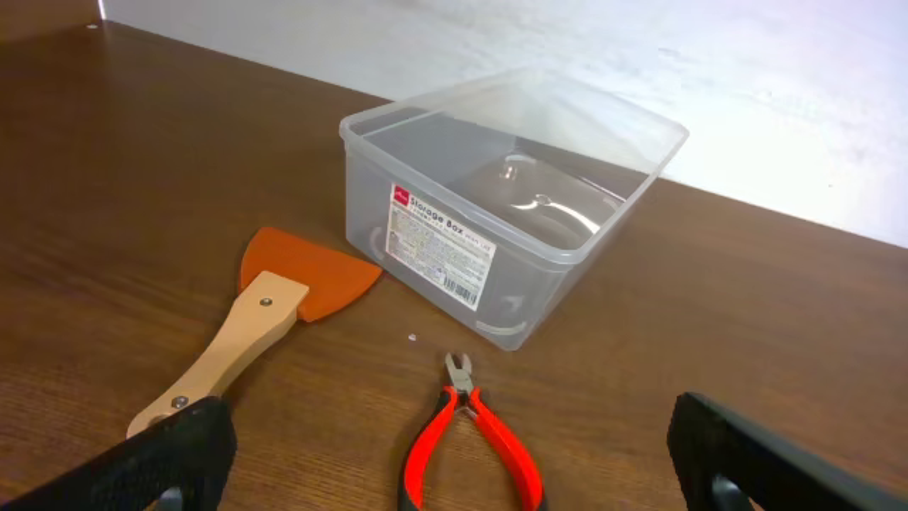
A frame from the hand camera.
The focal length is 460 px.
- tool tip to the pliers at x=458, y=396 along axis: 13.8 cm
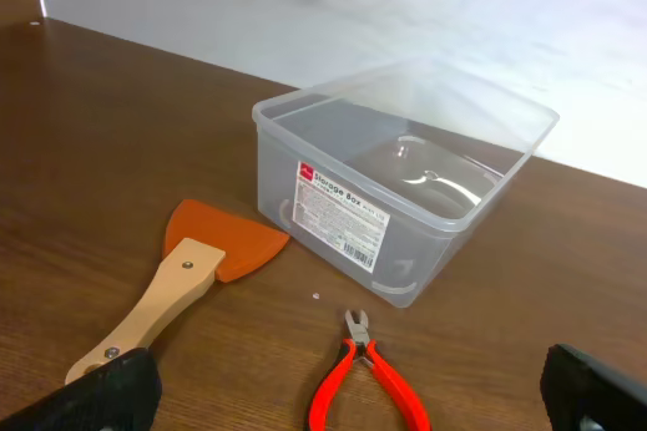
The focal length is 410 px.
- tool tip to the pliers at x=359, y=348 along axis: 14.0 cm
